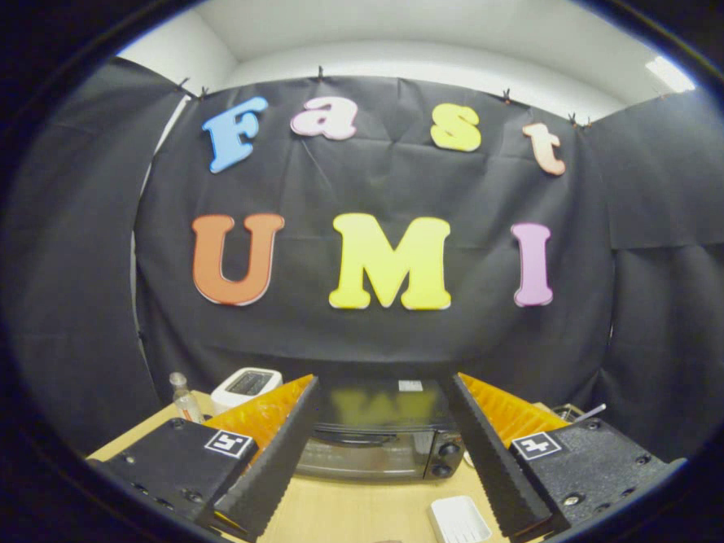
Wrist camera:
1. What's the z-distance of the spot at (463, 140) from the camera?
(A) 77.2cm
(B) 43.0cm
A
2. Which is further into the scene, the spot at (514, 278) or the spot at (285, 397)?
(A) the spot at (285, 397)
(B) the spot at (514, 278)
B
3. What's the range from the camera to the spot at (433, 173)?
(A) 76.1cm
(B) 38.6cm
A
4. Estimate depth: the spot at (423, 244).
(A) 145.2cm
(B) 73.5cm
B
5. Estimate the distance from the camera to the spot at (313, 313).
(A) 70.4cm
(B) 135.2cm
(C) 259.8cm
(D) 499.0cm
A
6. distance from camera to the spot at (276, 101)?
(A) 129.4cm
(B) 76.0cm
B
